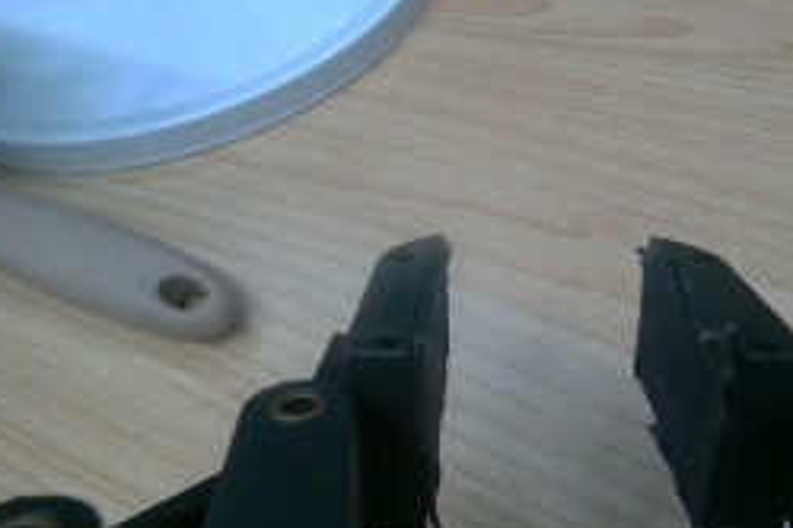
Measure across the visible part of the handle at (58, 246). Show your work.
Physical size ≈ 2.1 cm
Edge pixels: (42, 287), (73, 210)
Size in pixels = √((73 - 42)² + (287 - 210)²) = 83 px
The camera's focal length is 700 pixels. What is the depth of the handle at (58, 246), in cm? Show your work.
Distance from the camera = focal length × physical size / size in pixels = 700 × 2.1 / 83 = 17.7 cm
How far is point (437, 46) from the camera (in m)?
0.236
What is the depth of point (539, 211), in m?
0.188
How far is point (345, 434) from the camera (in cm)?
6.7
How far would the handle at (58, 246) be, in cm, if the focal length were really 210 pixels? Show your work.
Distance from the camera = focal length × physical size / size in pixels = 210 × 2.1 / 83 = 5.3 cm
